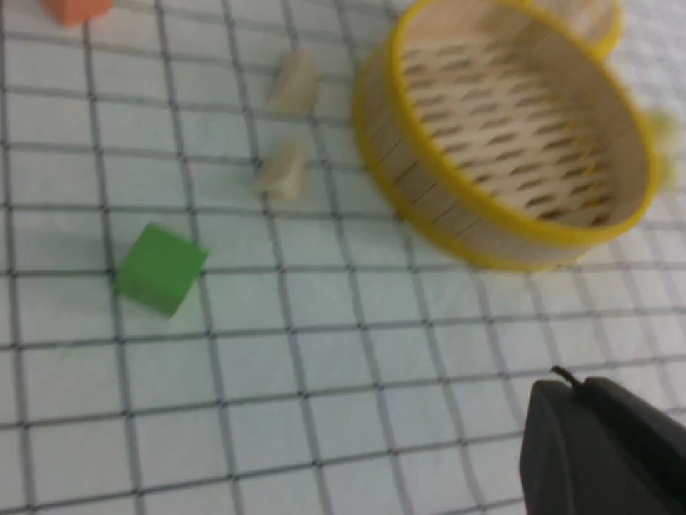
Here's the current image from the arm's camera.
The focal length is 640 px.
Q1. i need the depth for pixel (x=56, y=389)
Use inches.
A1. Looks like 12.4 inches.

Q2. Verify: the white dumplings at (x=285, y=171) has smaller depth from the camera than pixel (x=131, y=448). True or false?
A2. false

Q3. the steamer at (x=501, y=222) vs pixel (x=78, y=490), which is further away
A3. The steamer at (x=501, y=222) is more distant.

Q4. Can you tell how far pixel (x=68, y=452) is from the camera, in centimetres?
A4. 30.6 centimetres.

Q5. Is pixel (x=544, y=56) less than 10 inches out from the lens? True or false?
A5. false

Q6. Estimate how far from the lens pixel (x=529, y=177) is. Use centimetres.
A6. Looks like 48.5 centimetres.

